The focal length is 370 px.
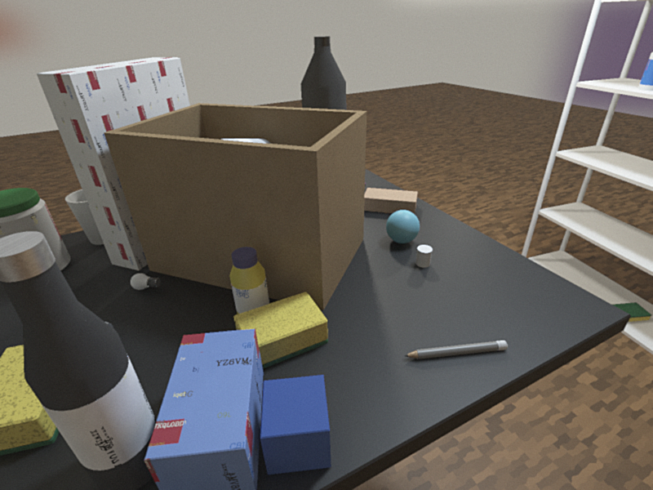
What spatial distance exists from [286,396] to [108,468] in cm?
14.8

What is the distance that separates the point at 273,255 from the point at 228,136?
10.74 inches

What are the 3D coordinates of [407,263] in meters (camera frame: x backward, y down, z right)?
(-0.598, 0.029, 0.130)

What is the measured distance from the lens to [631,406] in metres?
1.07

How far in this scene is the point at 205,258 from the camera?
1.772ft

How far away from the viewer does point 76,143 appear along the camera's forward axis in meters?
0.51

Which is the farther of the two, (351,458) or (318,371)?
(318,371)

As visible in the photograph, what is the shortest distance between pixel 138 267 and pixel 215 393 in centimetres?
36.1

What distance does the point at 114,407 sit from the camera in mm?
275

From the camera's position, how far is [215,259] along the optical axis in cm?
53.4

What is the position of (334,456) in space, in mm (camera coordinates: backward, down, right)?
(-338, 192, 7)

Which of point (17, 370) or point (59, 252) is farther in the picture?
point (59, 252)

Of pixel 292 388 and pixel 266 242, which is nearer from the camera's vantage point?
pixel 292 388

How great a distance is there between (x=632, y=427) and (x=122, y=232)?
1.34m

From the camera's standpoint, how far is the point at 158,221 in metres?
0.54

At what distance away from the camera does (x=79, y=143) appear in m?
0.50

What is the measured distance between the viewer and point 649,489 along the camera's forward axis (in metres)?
0.89
